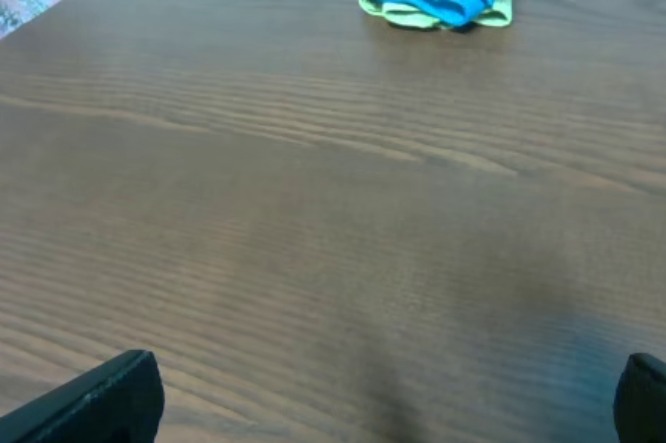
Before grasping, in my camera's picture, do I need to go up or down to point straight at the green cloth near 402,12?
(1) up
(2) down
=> (1)
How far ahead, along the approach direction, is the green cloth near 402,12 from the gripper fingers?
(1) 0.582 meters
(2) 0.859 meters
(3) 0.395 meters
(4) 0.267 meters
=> (3)
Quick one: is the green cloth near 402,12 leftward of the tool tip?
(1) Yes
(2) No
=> (2)
